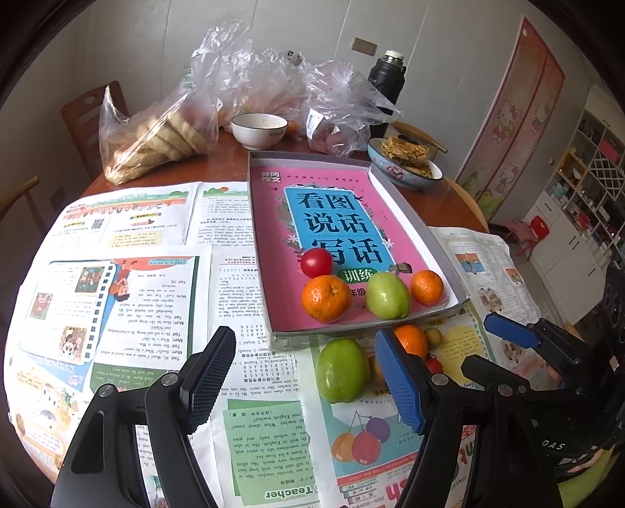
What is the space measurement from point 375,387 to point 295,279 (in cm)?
12.9

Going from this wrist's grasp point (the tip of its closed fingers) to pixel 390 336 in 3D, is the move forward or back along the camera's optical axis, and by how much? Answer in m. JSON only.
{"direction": "back", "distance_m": 0.026}

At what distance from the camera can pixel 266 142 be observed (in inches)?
16.24

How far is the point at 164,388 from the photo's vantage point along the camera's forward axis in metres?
0.066

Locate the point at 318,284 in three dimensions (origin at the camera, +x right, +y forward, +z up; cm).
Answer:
(0.8, 19.8, -1.4)

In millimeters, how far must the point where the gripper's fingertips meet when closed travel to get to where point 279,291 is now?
101

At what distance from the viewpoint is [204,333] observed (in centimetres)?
19.3

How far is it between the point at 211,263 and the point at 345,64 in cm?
50.3

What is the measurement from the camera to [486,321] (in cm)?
16.7

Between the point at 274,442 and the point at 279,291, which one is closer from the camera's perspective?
the point at 274,442

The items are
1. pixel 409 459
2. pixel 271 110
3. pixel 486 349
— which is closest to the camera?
pixel 409 459

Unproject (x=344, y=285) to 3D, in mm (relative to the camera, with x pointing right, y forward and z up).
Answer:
(31, 203, -15)

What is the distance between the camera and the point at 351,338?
0.206m

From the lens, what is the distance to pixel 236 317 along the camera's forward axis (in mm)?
212

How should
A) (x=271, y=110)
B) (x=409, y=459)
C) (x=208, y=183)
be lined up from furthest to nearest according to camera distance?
1. (x=271, y=110)
2. (x=208, y=183)
3. (x=409, y=459)

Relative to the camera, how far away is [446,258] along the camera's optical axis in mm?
269

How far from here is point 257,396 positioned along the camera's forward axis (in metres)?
0.169

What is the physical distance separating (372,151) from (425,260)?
276 millimetres

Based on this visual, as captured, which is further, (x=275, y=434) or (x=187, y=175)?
(x=187, y=175)

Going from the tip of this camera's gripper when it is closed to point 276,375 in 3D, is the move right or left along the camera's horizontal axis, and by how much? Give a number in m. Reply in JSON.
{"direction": "left", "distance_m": 0.026}

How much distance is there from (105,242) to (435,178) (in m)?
0.617

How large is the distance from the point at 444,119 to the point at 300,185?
1.379 metres

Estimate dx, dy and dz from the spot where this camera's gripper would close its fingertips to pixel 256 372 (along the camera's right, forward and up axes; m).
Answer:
(-0.042, 0.051, -0.051)

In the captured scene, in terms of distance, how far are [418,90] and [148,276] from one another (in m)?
1.454

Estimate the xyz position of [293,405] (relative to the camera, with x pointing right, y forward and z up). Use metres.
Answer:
(-0.011, 0.170, -0.111)

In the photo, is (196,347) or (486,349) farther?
(486,349)

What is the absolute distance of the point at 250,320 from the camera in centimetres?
21.3
